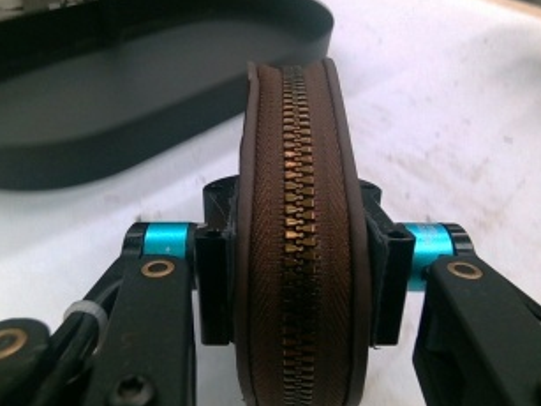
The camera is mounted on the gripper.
Prompt: Depth estimate for the tray seen at 99,99, please.
Response: About 24.8 cm.

Prompt: Depth estimate for the case seen at 300,258, please.
Response: About 7.7 cm.

Prompt: Depth estimate for point 370,163, please.
Response: About 23.0 cm.

Prompt: Depth estimate for point 335,163, please.
Response: About 8.9 cm.

Prompt: Depth estimate for point 133,69, please.
Response: About 27.9 cm.

